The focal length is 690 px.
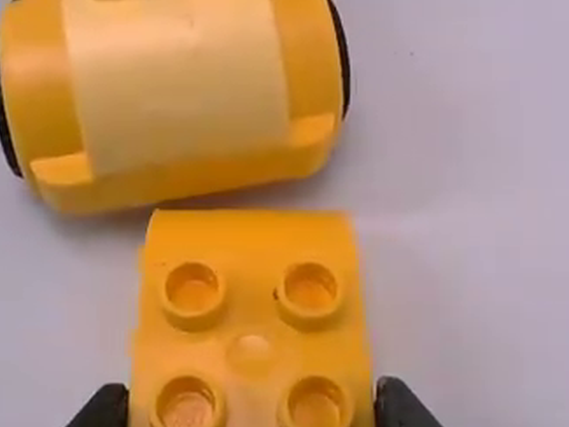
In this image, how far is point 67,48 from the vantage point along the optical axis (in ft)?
0.33

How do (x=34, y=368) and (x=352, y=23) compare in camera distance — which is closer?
(x=34, y=368)

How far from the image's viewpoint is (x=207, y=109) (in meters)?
0.11

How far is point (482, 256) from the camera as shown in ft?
0.42

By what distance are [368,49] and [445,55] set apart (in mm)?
17

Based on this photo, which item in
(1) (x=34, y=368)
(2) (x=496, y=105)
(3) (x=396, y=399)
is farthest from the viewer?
(2) (x=496, y=105)

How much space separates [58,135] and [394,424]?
0.217ft

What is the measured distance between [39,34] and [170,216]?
0.04 metres

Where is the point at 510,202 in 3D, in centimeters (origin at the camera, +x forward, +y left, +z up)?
(13.4, -4.3, 0.2)

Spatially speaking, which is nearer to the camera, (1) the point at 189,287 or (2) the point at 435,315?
(1) the point at 189,287

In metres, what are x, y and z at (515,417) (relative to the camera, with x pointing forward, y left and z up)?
(0.112, -0.036, -0.032)

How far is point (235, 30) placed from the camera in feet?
0.34

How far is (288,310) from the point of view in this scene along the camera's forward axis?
0.306 ft

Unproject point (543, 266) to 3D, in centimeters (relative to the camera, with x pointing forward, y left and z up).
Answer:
(12.7, -4.6, -0.9)

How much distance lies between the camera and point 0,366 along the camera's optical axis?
112 mm

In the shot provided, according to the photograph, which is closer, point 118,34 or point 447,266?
point 118,34

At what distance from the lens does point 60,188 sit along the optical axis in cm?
10.9

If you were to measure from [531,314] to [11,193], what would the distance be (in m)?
0.10

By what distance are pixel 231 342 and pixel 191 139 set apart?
0.109 ft

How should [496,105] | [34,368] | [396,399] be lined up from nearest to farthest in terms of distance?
[396,399], [34,368], [496,105]

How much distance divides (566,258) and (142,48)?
84 mm

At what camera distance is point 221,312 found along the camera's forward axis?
0.09m

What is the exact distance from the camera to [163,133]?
0.11m
